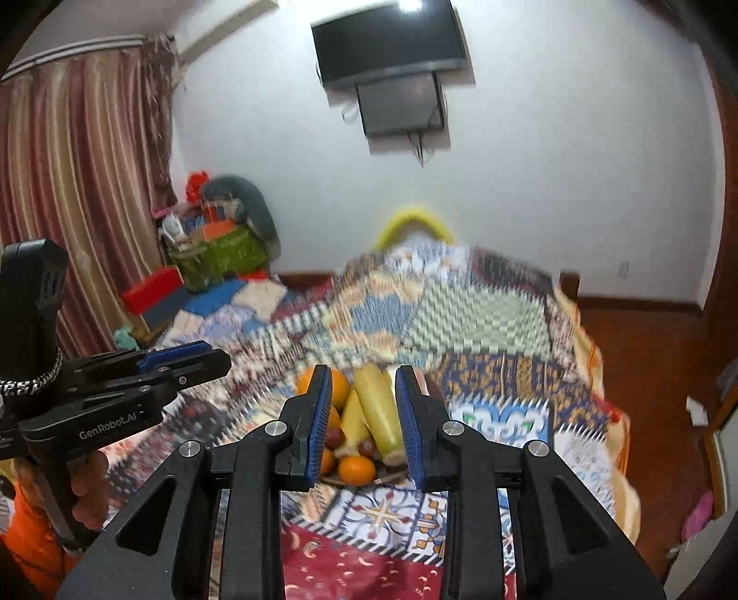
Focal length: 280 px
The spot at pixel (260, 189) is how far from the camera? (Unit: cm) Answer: Around 162.8 centimeters
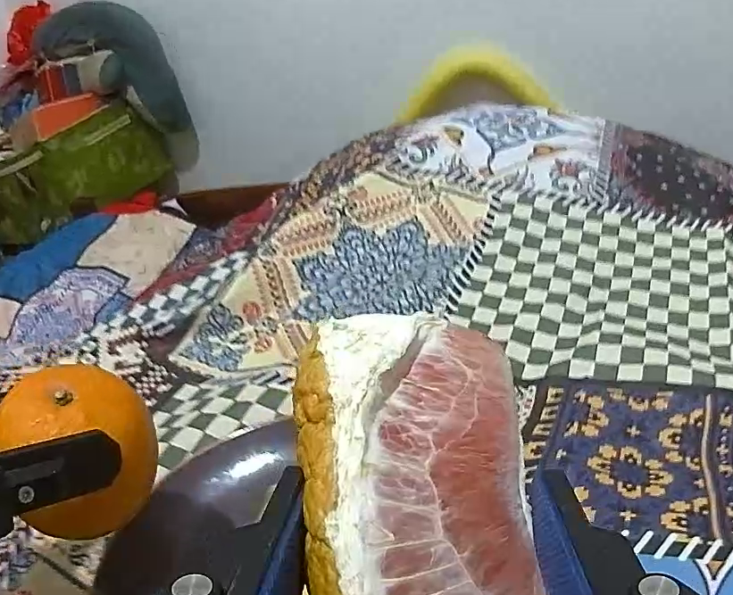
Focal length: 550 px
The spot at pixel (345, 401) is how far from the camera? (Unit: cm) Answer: Around 10.6 centimeters
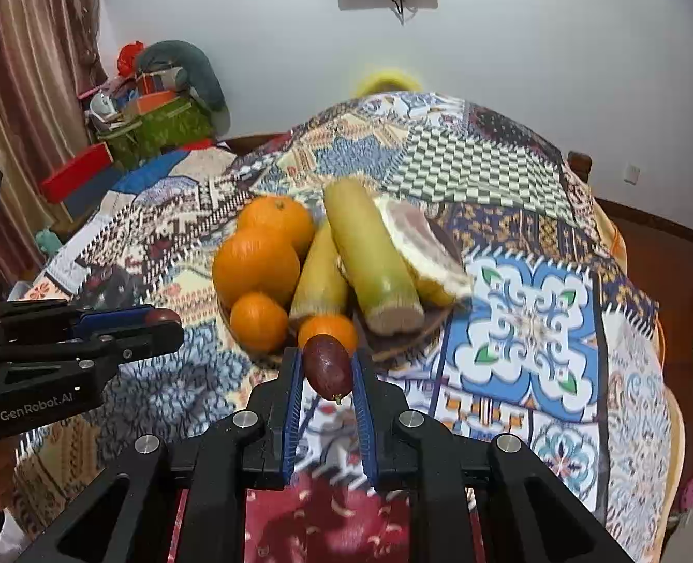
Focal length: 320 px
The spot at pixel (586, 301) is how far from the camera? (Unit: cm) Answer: Around 21.5 centimeters
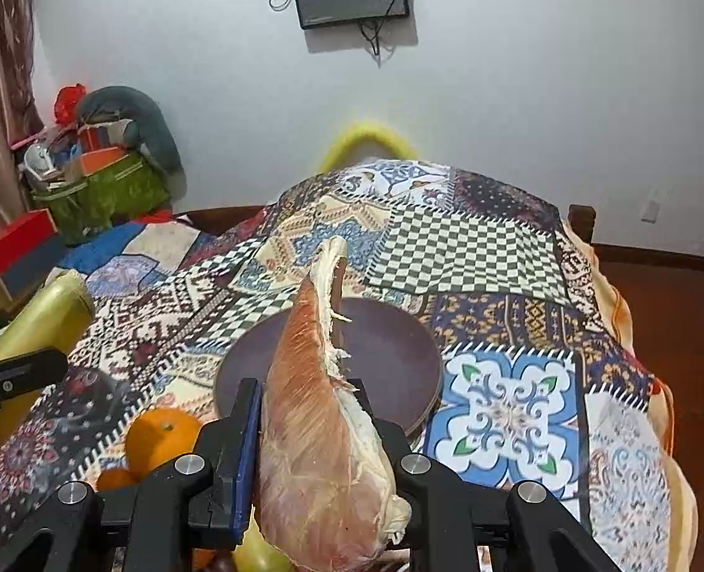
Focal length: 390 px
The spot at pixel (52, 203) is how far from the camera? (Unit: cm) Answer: Around 132.1 centimeters
